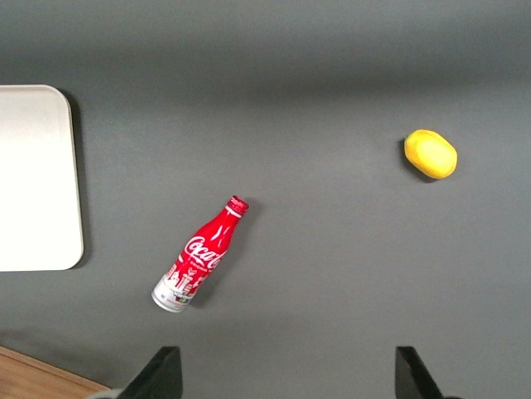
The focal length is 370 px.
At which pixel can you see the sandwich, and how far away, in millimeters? Not in view.
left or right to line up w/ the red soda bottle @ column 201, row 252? Left.
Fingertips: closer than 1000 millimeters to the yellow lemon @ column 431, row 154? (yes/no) Yes.
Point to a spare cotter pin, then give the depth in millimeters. No spare cotter pin in view.
